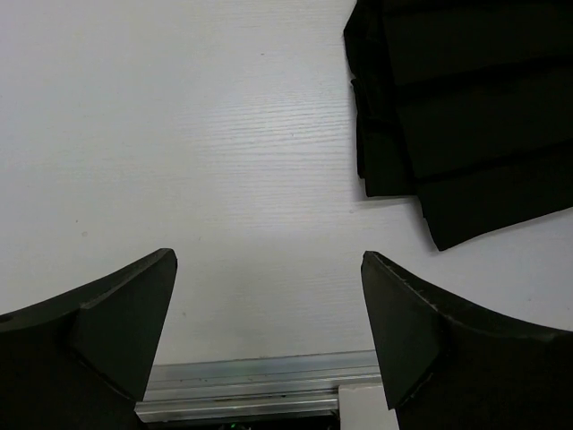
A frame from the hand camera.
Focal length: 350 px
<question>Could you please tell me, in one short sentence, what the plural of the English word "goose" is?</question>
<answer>The plural of "goose" is "geese".</answer>
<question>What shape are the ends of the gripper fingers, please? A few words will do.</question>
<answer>Tapered, with blunt tips</answer>
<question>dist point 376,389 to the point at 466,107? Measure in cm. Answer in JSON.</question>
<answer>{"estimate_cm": 27.3}</answer>
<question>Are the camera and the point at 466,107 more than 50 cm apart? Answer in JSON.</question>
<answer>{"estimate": false}</answer>
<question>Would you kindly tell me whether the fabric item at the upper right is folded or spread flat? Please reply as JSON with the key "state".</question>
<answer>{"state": "folded"}</answer>
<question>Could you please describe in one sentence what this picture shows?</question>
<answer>A folded black fabric item lies on a pale surface with a faint wood grain, seen from above between two dark gripper fingers near a metallic-looking edge.</answer>
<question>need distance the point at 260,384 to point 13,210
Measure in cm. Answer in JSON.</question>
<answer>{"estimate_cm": 28.6}</answer>
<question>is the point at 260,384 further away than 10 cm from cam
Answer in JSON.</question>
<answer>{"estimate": true}</answer>
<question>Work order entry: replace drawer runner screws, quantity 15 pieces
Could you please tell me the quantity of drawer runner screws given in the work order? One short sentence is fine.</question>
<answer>The work order lists 15 pieces.</answer>
